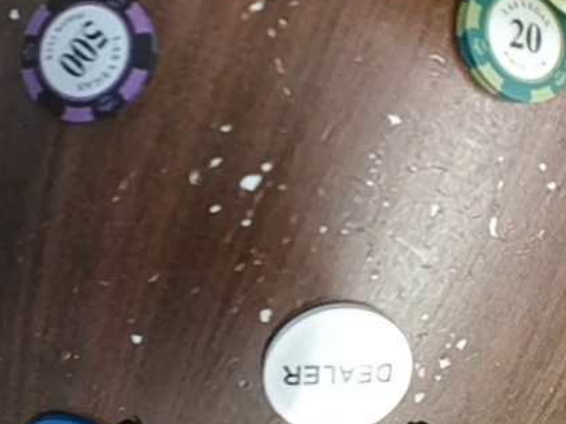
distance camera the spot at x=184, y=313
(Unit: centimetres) About 13.4cm from the camera.
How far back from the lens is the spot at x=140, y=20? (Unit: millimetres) Somewhere near 112mm.
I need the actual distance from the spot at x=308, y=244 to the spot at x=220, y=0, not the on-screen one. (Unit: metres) roughly 0.074m
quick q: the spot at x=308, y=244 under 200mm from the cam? yes
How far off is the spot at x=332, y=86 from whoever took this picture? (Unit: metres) Its depth is about 0.123m.
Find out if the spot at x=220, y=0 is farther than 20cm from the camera no
